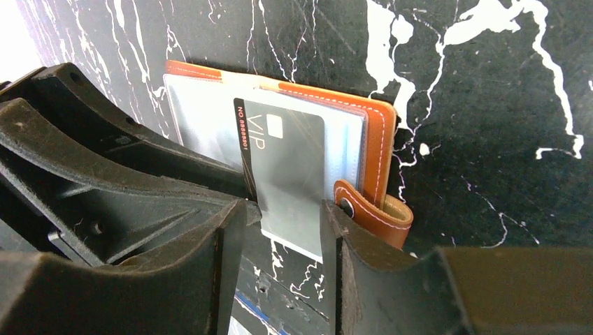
1. How far off is the spot at pixel (181, 263) from the card holder located at (378, 139) (cm)?
8.3
2. How far off is the spot at pixel (556, 237) from the spot at pixel (107, 236) (cm)?
18.5
3. How far off is the spot at pixel (93, 287) from the spot at pixel (115, 257) (cm)?
12.4
